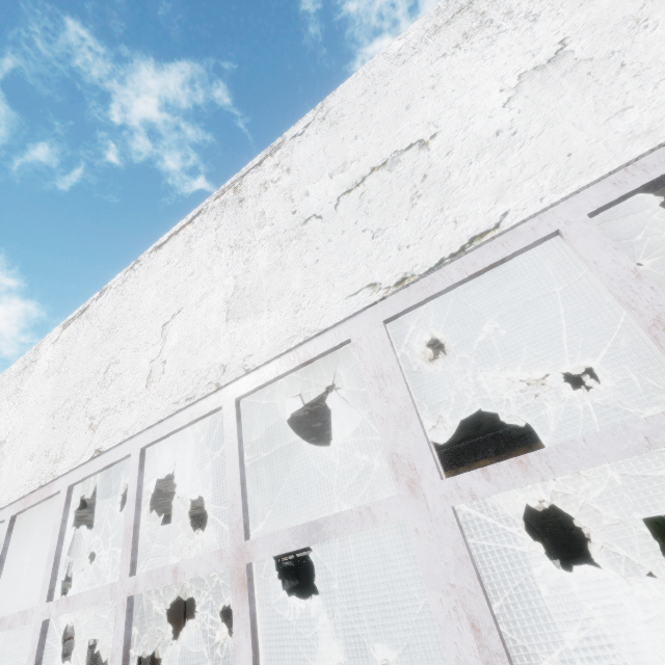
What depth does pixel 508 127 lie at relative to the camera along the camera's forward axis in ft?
7.55

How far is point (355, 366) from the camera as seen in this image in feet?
24.1

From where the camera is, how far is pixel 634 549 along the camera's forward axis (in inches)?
497

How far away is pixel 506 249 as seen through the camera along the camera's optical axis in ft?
6.66

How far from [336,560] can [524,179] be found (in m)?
17.0

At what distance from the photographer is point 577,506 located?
1495 centimetres

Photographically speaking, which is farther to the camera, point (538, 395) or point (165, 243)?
point (538, 395)

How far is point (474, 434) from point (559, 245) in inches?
552

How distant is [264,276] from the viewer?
124 inches

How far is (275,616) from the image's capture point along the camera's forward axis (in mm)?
9719

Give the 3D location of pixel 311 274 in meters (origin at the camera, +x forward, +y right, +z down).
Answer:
(2.82, -0.18, -0.49)

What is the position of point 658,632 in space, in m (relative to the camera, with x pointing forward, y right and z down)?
(8.84, 8.66, 7.97)

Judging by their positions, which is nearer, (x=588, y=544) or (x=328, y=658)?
(x=328, y=658)

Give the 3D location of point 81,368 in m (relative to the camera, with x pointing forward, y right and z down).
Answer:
(4.58, -3.46, 0.49)

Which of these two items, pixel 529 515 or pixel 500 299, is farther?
pixel 529 515

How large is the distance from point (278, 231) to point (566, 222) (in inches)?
93.0

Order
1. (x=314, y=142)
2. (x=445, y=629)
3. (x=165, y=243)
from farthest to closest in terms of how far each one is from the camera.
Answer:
(x=165, y=243), (x=314, y=142), (x=445, y=629)

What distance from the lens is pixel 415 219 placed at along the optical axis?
244 centimetres

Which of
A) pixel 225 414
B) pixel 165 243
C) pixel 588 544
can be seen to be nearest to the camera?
pixel 225 414

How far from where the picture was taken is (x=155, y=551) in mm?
16266

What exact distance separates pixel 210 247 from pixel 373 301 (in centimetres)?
243

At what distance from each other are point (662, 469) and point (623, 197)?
18.4 meters

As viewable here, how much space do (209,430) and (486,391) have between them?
28.7ft
